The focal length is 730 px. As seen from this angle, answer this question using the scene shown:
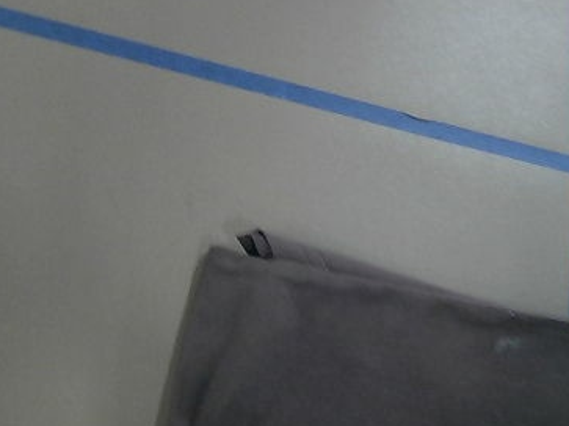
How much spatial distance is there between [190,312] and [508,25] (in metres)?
0.233

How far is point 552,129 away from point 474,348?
0.429 ft

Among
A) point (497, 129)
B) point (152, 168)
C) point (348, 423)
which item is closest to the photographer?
point (348, 423)

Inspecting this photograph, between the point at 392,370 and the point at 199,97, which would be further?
the point at 199,97

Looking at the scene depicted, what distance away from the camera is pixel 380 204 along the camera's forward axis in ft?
1.164

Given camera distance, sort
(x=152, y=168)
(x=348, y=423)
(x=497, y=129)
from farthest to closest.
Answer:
(x=497, y=129) > (x=152, y=168) > (x=348, y=423)

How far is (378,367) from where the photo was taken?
0.329m

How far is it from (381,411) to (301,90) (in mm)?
160

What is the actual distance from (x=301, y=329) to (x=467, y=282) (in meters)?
0.087

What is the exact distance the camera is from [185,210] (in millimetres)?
339

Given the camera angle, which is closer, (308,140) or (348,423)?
(348,423)

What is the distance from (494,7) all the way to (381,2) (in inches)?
2.58

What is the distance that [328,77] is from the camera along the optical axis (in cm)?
37.0

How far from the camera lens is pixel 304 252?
33.9 cm

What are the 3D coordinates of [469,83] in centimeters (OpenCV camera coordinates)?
(9.8, -6.9, 38.3)

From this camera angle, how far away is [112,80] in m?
0.352

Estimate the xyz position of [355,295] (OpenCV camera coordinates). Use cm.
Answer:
(3.3, 3.8, 33.6)

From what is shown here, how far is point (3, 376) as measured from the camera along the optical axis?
0.308 meters

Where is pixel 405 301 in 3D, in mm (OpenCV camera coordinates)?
(57, 42, 340)

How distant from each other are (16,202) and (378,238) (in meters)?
0.163

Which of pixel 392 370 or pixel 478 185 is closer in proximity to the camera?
pixel 392 370

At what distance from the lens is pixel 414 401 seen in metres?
0.327

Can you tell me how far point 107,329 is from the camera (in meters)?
0.319
